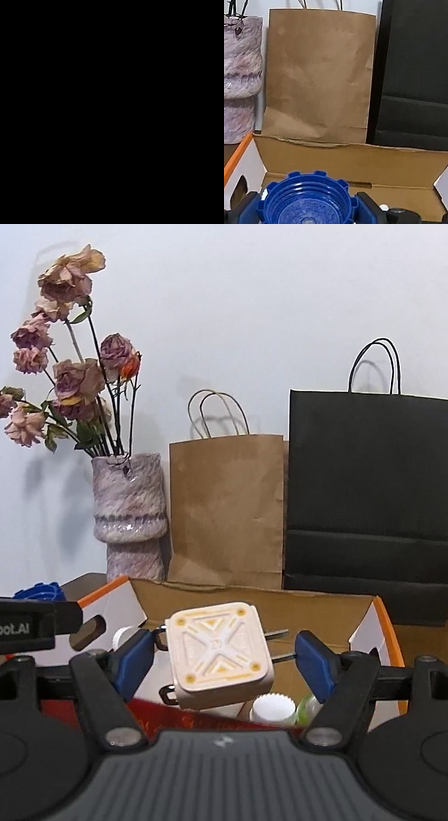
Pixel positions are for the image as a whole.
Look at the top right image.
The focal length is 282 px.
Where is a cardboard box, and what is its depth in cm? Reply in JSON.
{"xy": [359, 156], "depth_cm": 41.9}
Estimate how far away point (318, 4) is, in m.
0.54
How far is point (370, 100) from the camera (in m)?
0.54
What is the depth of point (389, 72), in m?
0.47
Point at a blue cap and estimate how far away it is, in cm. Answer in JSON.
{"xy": [307, 216], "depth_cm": 14.6}
